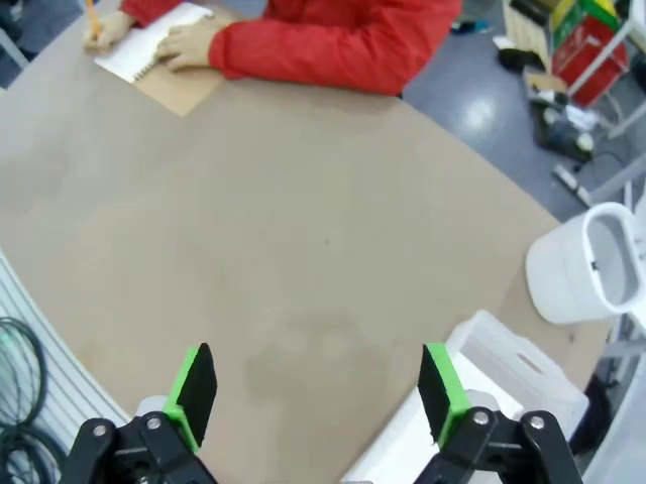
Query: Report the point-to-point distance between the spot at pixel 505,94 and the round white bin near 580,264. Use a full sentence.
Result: Going straight from the spot at pixel 505,94 to the round white bin near 580,264 covers 1697 millimetres.
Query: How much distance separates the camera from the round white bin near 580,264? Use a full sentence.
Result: From where the picture was taken, the round white bin near 580,264 is about 344 millimetres away.
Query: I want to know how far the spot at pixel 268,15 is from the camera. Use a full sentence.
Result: In camera coordinates, the spot at pixel 268,15 has a depth of 619 millimetres.
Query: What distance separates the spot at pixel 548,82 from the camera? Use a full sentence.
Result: Along the camera's viewing axis, the spot at pixel 548,82 is 1615 millimetres out.
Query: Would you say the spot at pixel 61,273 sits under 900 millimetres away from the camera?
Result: Yes.
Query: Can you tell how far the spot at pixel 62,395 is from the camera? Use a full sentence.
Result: The spot at pixel 62,395 has a depth from the camera of 515 millimetres.
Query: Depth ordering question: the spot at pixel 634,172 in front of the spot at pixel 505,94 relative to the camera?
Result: Yes.
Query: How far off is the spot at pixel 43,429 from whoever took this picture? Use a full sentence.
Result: From where the picture was taken, the spot at pixel 43,429 is about 493 millimetres away.
